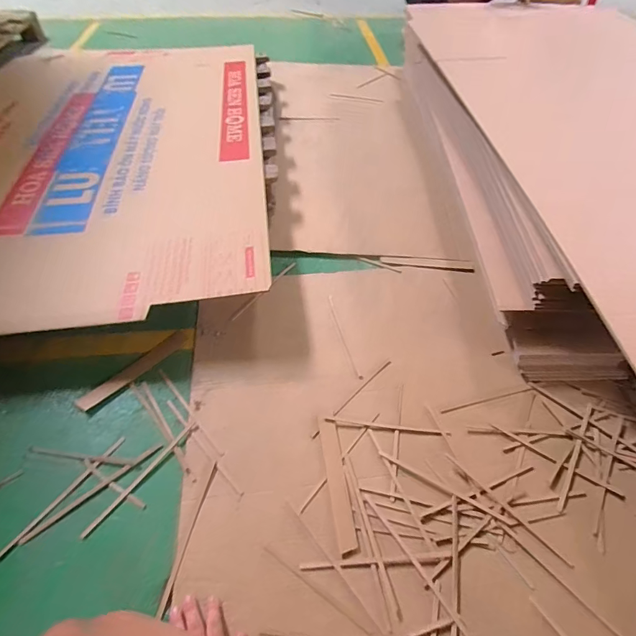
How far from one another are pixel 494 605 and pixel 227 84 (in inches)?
68.81

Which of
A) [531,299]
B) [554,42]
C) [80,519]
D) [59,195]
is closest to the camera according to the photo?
[80,519]

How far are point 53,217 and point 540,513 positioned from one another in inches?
48.99

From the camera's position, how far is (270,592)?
574 mm

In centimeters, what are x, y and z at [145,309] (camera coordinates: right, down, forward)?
(-33.9, -1.5, 77.0)

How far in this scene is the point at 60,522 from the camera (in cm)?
63.7

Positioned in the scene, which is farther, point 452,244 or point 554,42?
point 554,42

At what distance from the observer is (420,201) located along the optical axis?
3.926 feet

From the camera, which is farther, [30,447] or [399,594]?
[30,447]

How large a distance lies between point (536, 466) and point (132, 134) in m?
1.383

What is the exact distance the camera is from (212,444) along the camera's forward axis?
709mm

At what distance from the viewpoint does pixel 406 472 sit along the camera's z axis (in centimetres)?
68.0

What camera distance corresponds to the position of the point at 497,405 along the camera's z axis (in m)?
0.764

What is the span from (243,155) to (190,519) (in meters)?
0.955

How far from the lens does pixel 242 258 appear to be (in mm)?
838

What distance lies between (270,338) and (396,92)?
1503 millimetres

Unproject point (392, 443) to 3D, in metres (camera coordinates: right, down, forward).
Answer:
(0.139, 0.233, 0.715)

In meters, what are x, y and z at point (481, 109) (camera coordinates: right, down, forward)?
(0.500, -0.638, 1.193)

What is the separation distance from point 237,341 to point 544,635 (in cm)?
71.7

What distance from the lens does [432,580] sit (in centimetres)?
57.3

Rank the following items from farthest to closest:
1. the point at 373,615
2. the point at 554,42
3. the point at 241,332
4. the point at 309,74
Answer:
the point at 309,74, the point at 554,42, the point at 241,332, the point at 373,615

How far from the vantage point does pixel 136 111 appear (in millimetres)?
1376
